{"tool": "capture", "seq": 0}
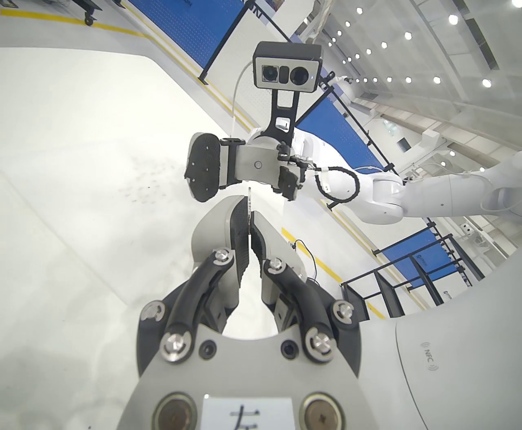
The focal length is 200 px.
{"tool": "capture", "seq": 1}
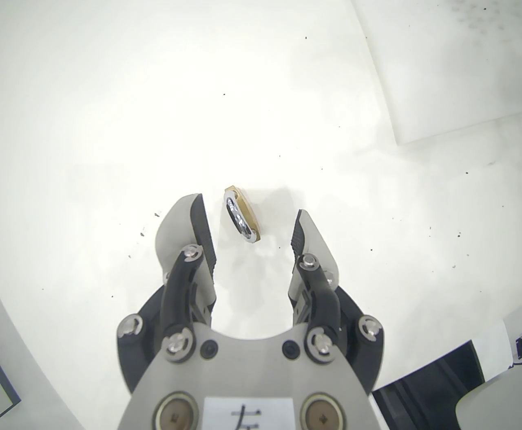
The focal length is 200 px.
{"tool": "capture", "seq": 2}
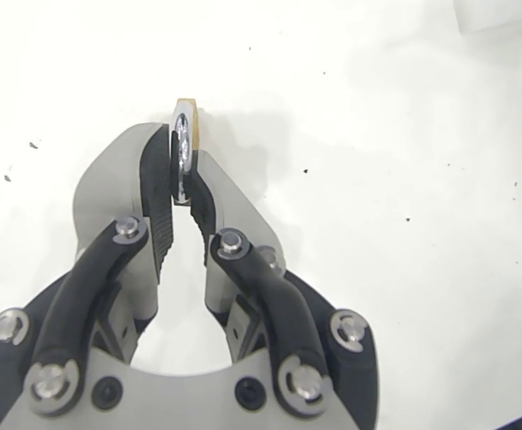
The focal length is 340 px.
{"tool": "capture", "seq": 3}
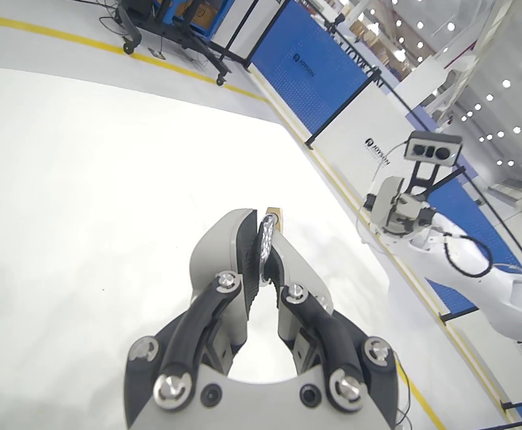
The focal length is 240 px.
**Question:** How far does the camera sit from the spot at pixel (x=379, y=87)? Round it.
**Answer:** about 2.6 metres

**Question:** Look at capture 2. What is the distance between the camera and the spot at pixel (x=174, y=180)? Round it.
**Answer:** about 0.1 metres

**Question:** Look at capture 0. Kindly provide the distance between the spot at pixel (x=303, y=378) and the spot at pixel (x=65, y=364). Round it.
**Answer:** about 0.2 metres

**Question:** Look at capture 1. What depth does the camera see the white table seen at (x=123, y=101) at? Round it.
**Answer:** about 0.2 metres

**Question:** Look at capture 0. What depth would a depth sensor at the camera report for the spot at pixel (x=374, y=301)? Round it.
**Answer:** about 2.8 metres

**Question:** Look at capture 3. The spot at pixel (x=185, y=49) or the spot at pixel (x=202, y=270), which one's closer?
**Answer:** the spot at pixel (x=202, y=270)

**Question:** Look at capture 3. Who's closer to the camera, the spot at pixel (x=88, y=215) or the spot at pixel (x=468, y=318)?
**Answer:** the spot at pixel (x=88, y=215)

